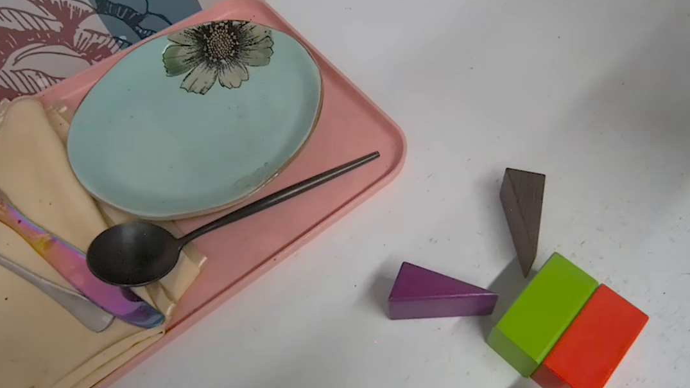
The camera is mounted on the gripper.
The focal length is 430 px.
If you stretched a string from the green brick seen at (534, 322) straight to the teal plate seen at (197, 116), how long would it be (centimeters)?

Around 29.9 centimeters, point to point.

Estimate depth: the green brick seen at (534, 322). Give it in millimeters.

238 millimeters.

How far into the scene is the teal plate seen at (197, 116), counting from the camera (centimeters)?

Roughly 35.8 centimeters.

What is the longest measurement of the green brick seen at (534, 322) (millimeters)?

Around 65 millimeters long.

